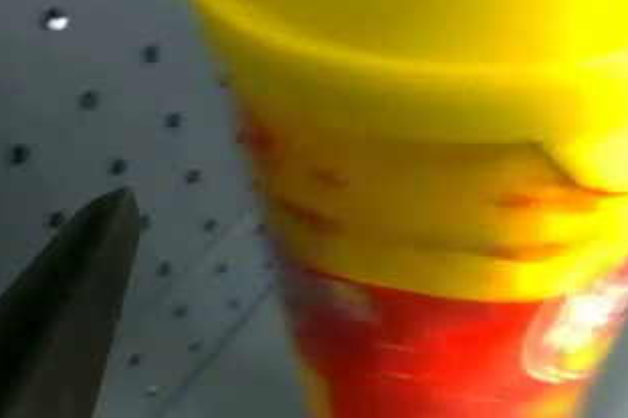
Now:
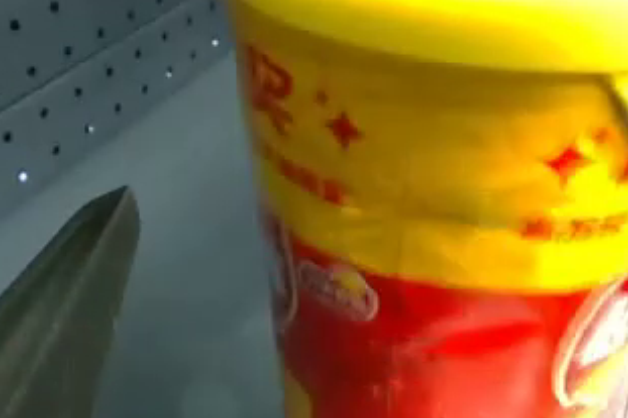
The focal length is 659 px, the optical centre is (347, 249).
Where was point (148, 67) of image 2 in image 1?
hidden
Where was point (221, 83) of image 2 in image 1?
hidden
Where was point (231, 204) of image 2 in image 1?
hidden
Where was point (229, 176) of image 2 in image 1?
hidden
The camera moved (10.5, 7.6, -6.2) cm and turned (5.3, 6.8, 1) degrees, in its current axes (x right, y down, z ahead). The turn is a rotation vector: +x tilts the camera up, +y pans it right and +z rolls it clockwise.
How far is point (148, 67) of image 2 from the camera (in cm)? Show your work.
In image 1: hidden, so can't triangulate
Estimated depth ≈ 41.9 cm
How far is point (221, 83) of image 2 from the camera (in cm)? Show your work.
In image 1: hidden, so can't triangulate
Estimated depth ≈ 45.9 cm
